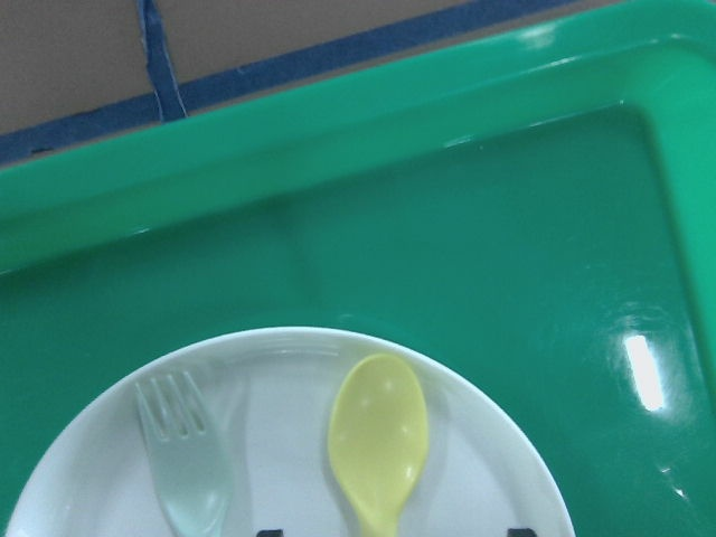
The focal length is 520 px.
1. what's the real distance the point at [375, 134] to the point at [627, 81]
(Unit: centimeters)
8.7 centimeters
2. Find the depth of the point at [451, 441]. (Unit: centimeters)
17.9 centimeters
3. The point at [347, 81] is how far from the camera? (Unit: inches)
5.9 inches
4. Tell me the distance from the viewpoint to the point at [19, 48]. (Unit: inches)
7.0 inches
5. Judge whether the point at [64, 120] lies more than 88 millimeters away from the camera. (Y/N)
Y
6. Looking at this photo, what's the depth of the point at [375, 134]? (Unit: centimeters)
16.5 centimeters
